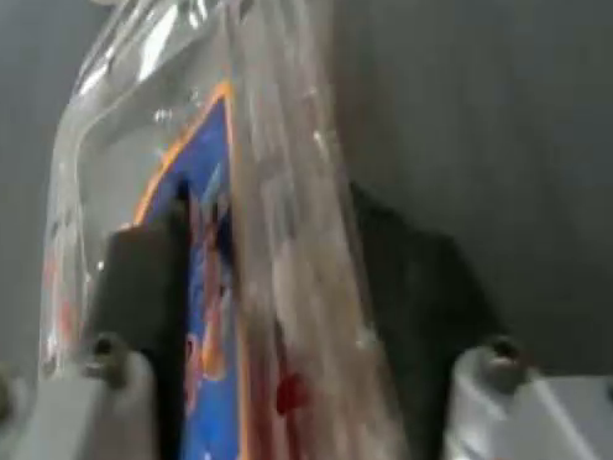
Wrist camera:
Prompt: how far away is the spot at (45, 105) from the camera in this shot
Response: 25.4 cm

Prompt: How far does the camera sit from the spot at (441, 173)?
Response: 13.2 cm

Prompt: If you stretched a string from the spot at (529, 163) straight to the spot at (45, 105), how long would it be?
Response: 20.9 cm

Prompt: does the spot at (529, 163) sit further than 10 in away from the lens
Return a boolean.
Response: False

